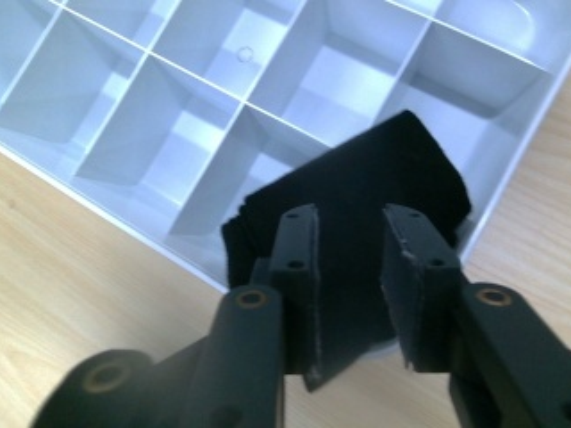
How far off is the spot at pixel (x=86, y=314) from the black folded cloth at (x=359, y=189)? -> Around 0.204 m
Does the spot at pixel (x=252, y=29) or the black folded cloth at (x=359, y=189) sit farther from the camera? -> The spot at pixel (x=252, y=29)
Depth to the spot at pixel (x=115, y=327), please. -> Around 0.256 m
Give the depth of the spot at pixel (x=516, y=50) relative to the camera. -> Around 0.225 m
